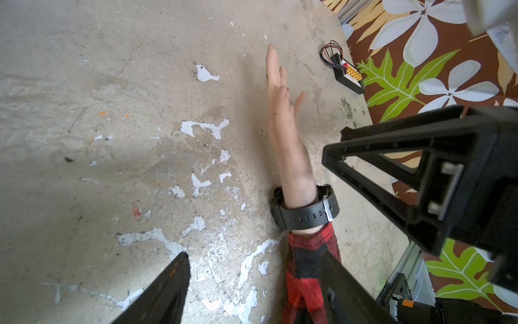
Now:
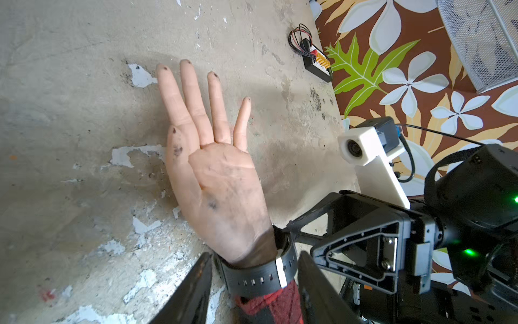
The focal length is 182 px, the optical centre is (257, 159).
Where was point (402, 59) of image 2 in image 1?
[441, 69]
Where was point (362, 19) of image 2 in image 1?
[395, 35]
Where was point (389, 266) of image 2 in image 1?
moved
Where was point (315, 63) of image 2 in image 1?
[346, 75]
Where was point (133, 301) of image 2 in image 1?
[188, 237]
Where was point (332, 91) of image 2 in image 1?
[365, 103]
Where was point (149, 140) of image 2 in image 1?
[206, 119]
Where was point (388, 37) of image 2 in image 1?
[424, 50]
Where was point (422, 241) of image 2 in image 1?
moved
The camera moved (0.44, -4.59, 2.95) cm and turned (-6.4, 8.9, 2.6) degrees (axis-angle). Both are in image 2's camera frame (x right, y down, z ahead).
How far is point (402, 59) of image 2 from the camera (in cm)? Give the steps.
Match in image 1: (441, 69)
Lens distortion: small, but non-square pixels can throw off triangulation
Estimated depth ≈ 51.0 cm
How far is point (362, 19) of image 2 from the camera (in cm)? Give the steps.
Match in image 1: (395, 35)
Lens distortion: small, but non-square pixels can throw off triangulation
Estimated depth ≈ 55.9 cm
